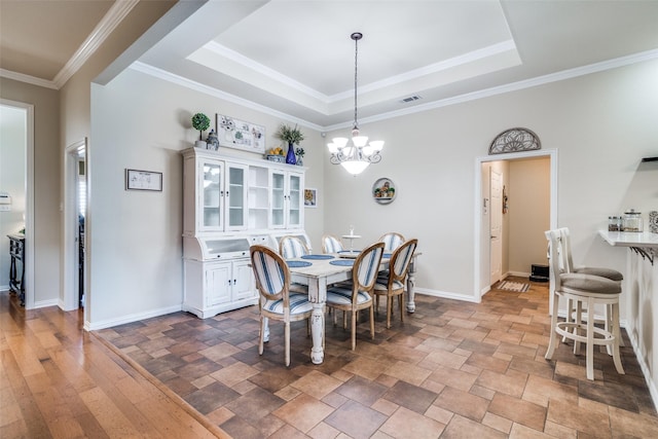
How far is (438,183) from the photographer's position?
4719 millimetres

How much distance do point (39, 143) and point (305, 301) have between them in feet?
13.4

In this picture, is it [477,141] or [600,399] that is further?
[477,141]

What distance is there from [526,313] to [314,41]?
4.08 metres

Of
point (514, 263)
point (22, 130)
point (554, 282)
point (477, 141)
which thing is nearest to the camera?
point (554, 282)

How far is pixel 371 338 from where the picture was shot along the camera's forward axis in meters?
3.12

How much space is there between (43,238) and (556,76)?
21.9ft

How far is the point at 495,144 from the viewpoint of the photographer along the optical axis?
422cm

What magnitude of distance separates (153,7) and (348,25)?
5.80 feet

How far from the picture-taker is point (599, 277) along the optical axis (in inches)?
104

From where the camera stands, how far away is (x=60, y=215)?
13.8 ft

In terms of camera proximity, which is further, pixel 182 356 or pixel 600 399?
pixel 182 356

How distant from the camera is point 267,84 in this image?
4.30 m

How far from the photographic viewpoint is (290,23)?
3178 millimetres

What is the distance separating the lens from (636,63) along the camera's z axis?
3365 millimetres

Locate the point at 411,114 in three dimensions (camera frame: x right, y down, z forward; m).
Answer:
(1.28, -1.62, 4.94)

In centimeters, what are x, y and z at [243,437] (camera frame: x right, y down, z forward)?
(-47, 119, 174)

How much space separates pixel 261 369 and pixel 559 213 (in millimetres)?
3709

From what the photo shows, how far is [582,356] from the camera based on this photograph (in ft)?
8.91

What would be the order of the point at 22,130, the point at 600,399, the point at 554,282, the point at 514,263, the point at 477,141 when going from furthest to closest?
the point at 514,263 > the point at 22,130 > the point at 477,141 > the point at 554,282 > the point at 600,399

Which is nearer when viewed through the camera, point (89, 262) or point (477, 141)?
point (89, 262)

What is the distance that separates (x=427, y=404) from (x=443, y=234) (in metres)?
2.98

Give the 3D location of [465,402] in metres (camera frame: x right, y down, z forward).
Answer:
(0.89, 1.19, 2.07)
